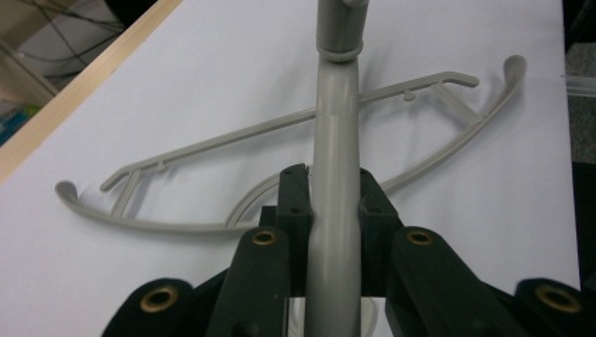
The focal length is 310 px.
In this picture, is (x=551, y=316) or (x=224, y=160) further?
(x=224, y=160)

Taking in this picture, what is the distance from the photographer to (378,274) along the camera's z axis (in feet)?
0.261

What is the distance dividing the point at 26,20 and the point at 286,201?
5.621ft

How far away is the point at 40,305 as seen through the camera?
0.234 metres

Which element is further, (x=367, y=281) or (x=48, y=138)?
(x=48, y=138)

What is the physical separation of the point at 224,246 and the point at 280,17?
31.7 cm

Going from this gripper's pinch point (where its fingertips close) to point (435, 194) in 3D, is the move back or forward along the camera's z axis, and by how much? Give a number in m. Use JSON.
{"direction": "forward", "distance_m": 0.117}

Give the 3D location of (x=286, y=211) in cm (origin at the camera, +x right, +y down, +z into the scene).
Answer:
(-0.3, 1.2, 8.3)

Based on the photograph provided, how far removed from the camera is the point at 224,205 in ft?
0.845

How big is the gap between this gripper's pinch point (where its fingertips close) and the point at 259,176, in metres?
0.161

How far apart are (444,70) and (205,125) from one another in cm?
24.7

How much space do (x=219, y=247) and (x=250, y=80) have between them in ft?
0.637

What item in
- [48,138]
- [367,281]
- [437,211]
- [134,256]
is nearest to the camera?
[367,281]

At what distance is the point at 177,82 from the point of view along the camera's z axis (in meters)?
0.367

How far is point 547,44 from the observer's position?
295 mm

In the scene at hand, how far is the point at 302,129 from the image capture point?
290 mm

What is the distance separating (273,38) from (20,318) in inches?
14.35

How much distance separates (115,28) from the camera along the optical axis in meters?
1.656

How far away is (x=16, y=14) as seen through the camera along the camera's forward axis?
1209 millimetres

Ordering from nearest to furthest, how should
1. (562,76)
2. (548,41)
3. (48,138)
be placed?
(562,76), (548,41), (48,138)

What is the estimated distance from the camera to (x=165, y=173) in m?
0.289

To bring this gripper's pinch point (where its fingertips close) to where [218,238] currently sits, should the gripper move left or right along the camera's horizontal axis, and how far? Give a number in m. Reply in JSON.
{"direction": "left", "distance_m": 0.073}

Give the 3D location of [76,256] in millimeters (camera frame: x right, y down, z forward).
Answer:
(-186, 74, 254)

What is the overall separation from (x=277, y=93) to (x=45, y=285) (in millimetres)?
264

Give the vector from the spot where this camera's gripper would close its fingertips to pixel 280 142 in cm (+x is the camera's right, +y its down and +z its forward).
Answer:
(-2.6, -3.2, 17.2)

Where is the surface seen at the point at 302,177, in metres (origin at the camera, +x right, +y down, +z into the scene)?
(0.002, 0.003, 0.105)

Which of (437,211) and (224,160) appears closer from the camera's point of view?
(437,211)
